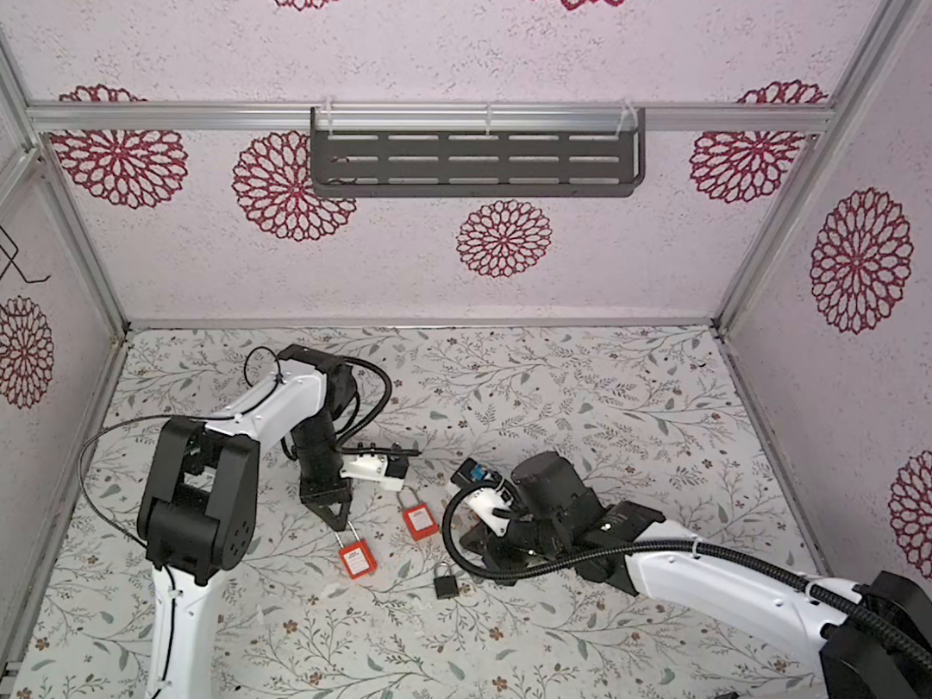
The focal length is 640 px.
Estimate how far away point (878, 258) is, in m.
0.903
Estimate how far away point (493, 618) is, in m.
0.887
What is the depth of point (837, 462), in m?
0.988
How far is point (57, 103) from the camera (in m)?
0.929
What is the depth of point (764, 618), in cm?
50.0
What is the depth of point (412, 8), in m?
0.842
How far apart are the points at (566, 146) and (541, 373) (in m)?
0.398
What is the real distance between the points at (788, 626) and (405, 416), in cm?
69.5
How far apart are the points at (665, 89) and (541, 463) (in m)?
0.620
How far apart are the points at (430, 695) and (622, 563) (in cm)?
36.1
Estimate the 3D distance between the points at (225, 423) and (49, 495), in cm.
62.1
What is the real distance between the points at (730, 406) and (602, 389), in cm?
22.2
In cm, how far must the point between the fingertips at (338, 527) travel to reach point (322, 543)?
5.1
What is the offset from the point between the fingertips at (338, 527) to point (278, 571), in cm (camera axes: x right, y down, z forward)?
-8.7, 6.5, 0.7
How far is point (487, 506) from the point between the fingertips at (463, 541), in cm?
11.5
